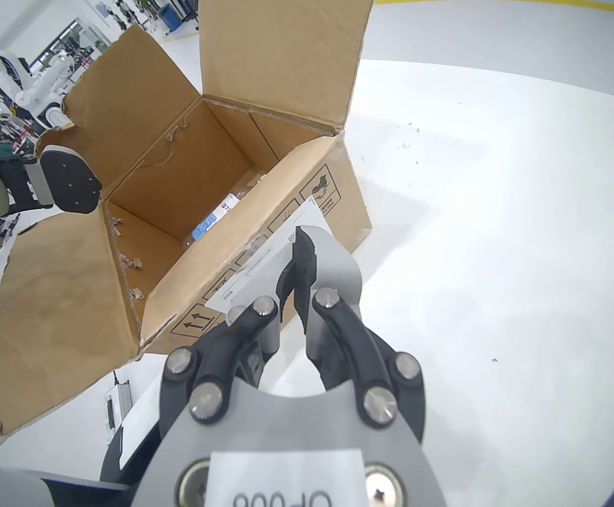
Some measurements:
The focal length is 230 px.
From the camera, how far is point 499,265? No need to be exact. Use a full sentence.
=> The z-distance from the camera to point 499,265 is 9 inches.
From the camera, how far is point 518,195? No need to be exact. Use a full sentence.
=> The z-distance from the camera to point 518,195 is 10 inches.
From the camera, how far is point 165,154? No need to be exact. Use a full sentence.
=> The z-distance from the camera to point 165,154 is 15 inches.
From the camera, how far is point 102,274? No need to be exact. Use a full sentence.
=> The z-distance from the camera to point 102,274 is 9 inches.
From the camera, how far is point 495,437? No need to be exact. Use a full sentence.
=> The z-distance from the camera to point 495,437 is 7 inches.
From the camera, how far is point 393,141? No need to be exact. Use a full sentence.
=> The z-distance from the camera to point 393,141 is 14 inches.
